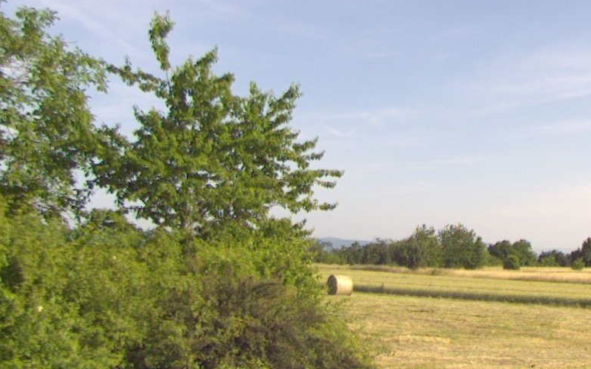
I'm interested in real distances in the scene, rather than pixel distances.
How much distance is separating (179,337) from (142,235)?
761cm

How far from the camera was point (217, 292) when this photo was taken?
9.83 metres

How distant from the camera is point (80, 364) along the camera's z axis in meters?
7.72

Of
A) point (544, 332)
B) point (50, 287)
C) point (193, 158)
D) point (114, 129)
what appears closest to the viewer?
point (50, 287)

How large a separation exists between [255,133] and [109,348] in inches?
356

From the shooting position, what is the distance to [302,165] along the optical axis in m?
18.2

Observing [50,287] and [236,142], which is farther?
[236,142]

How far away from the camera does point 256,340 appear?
910 centimetres

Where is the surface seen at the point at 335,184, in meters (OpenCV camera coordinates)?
(0.95, 0.01, 17.73)

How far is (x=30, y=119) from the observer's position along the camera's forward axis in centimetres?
1758

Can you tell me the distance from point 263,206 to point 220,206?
1.67 meters

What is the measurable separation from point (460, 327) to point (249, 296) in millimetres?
18803

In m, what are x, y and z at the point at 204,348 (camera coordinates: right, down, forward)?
(-1.08, 1.90, 9.16)

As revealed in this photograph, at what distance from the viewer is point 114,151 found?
16823mm

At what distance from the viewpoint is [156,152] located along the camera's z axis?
16650 mm

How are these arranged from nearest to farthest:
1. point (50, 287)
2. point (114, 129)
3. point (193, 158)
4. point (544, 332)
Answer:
1. point (50, 287)
2. point (193, 158)
3. point (114, 129)
4. point (544, 332)

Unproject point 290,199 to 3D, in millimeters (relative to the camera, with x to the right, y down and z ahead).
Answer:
(-76, 335, 17329)

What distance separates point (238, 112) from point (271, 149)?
1.22 m

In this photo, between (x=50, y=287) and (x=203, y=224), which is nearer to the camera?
(x=50, y=287)

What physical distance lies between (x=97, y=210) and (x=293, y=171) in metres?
4.48

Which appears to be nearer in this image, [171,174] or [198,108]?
[171,174]

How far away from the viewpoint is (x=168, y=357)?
8.62 metres

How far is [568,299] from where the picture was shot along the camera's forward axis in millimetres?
43545
